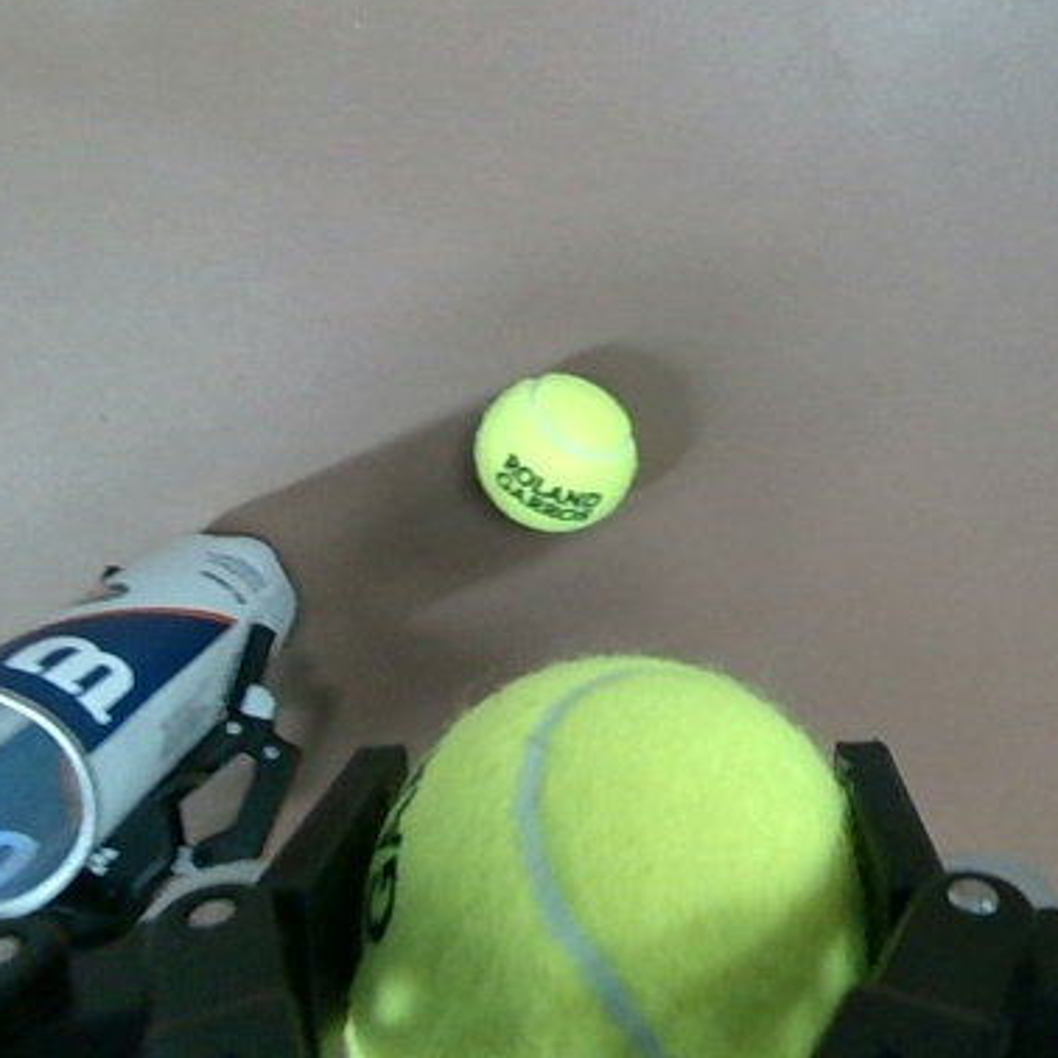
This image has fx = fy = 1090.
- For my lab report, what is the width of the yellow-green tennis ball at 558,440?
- ~0.067 m
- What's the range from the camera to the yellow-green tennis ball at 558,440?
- ~0.443 m
